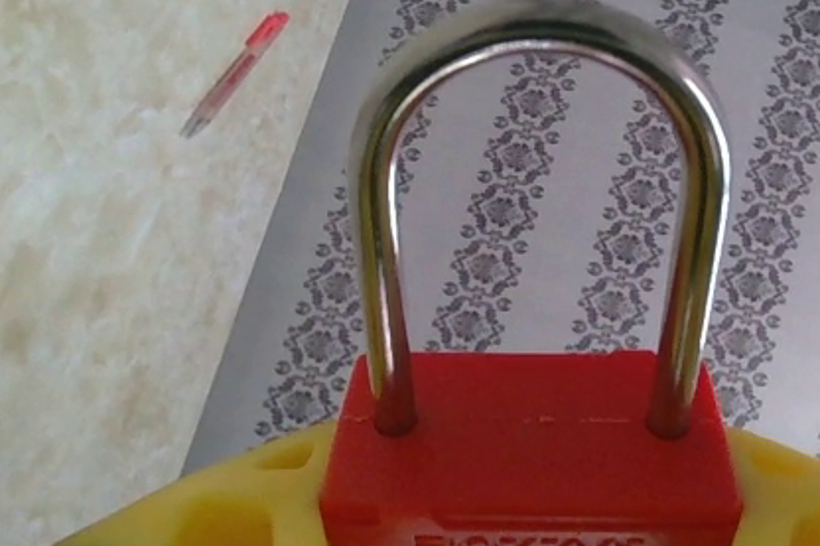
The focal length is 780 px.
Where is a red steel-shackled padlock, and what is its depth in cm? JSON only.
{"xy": [521, 511], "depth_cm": 6.9}
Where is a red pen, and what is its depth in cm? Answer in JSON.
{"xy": [259, 42], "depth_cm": 54.2}
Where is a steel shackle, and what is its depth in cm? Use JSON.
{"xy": [521, 26], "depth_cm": 6.0}
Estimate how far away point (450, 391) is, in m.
0.082
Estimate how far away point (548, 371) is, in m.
0.084
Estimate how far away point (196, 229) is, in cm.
54.0
